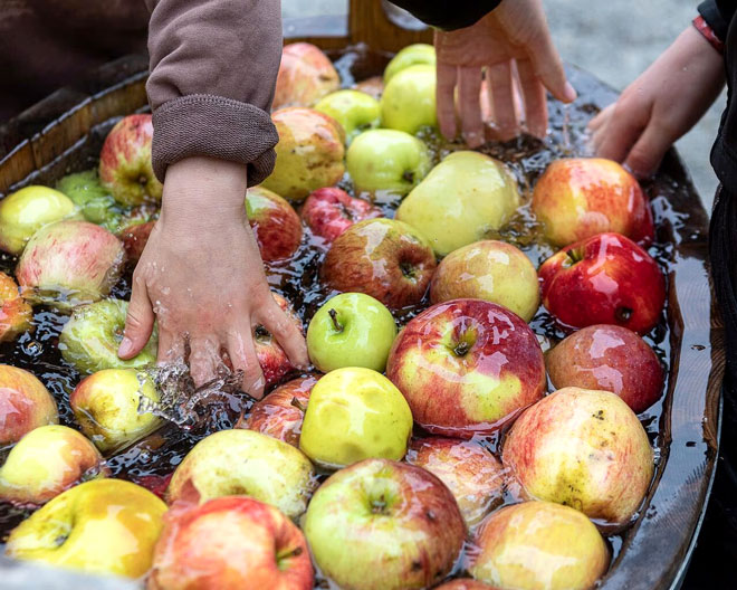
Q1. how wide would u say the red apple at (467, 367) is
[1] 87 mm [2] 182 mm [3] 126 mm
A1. 1

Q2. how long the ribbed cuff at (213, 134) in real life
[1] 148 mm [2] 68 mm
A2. 2

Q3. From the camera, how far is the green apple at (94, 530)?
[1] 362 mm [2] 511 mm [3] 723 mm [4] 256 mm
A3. 2

